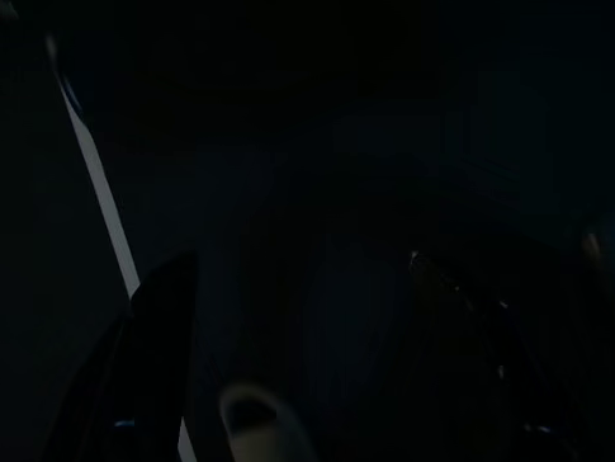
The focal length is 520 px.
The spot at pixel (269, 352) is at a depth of 50.4 centimetres.
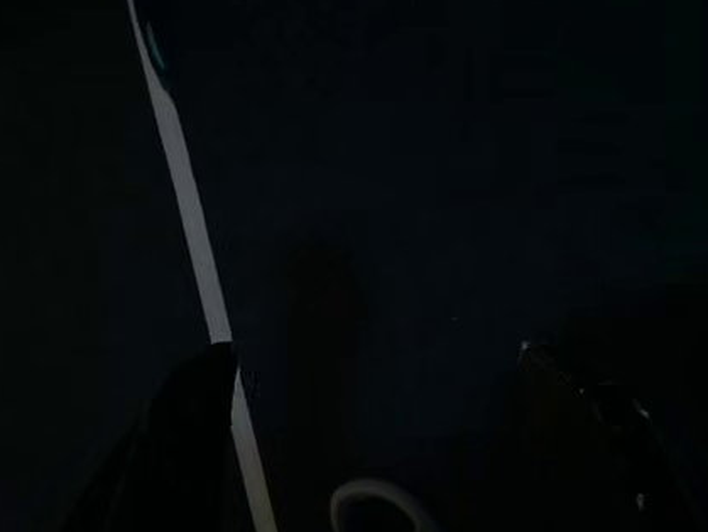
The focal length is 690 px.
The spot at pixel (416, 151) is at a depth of 45.5 centimetres.
